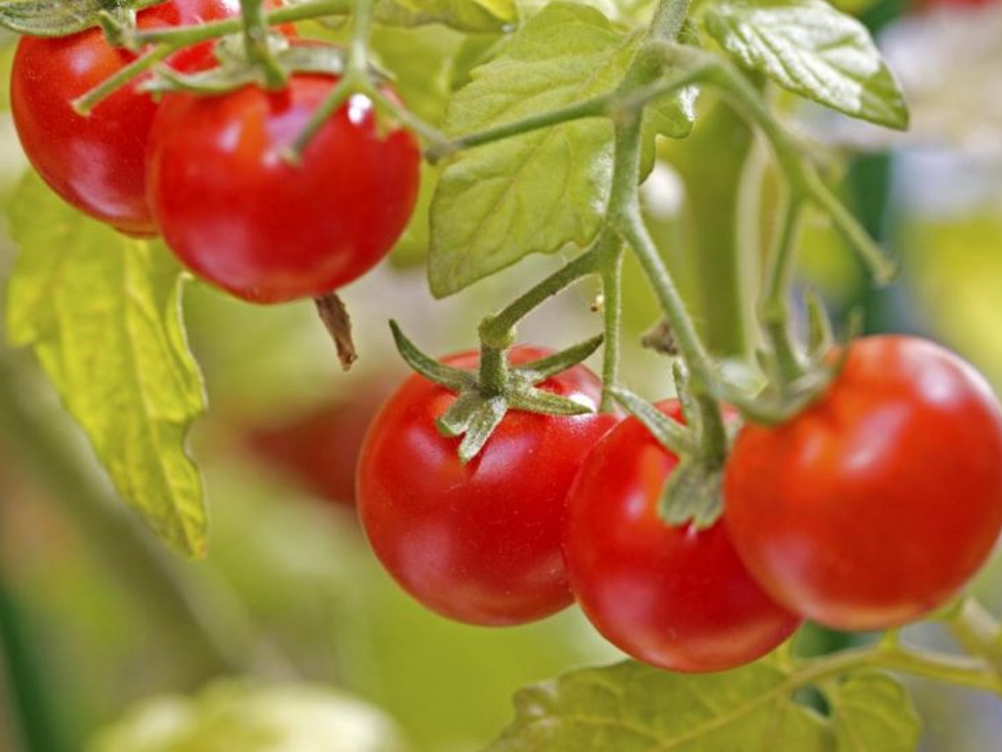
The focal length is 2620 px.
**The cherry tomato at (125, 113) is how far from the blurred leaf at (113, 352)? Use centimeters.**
~5.1 cm

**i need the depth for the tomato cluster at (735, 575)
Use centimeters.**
~24.9 cm

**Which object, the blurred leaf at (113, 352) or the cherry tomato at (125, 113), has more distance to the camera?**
the blurred leaf

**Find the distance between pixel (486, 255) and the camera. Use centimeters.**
~25.3 cm

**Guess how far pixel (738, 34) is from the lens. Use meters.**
~0.266 m

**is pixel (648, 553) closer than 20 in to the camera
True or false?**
true

